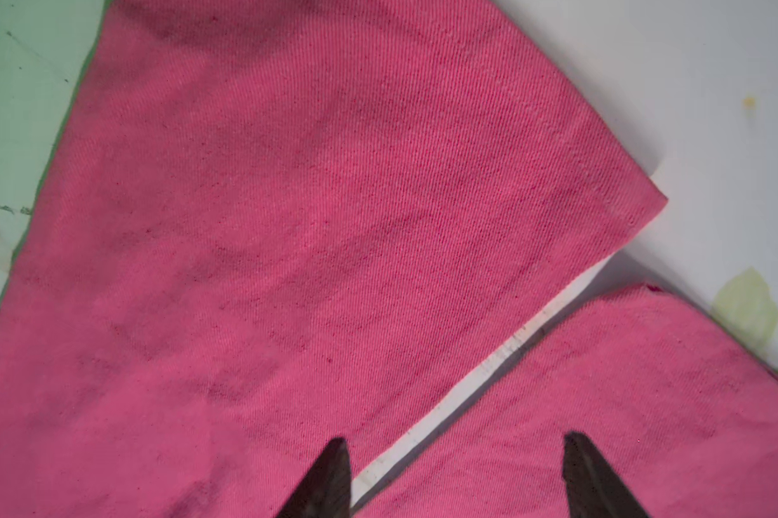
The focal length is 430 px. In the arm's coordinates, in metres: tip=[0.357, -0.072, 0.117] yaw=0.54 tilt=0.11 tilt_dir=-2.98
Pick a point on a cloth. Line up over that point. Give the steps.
Cloth: at (337, 180)
Spot straight below the gripper: (471, 223)
Gap right in the image ~ -0.059 m
Gap up in the image ~ 0.017 m
Image right, in the arm's axes = (cos(yaw), sin(yaw)) = (cos(0.54), sin(0.54)) = (0.858, 0.514)
Image up, in the arm's axes = (-sin(yaw), cos(yaw)) = (-0.514, 0.858)
Move = gap right * image right + gap up * image up = -0.059 * (0.858, 0.514) + 0.017 * (-0.514, 0.858) = (-0.059, -0.016) m
Target = tip + move = (0.357, -0.072) + (-0.059, -0.016) = (0.298, -0.088) m
Distance to move = sqrt((-0.059)**2 + (-0.016)**2) = 0.061 m
Lined up already (within 0.02 m)? 0.061 >= 0.02, so no
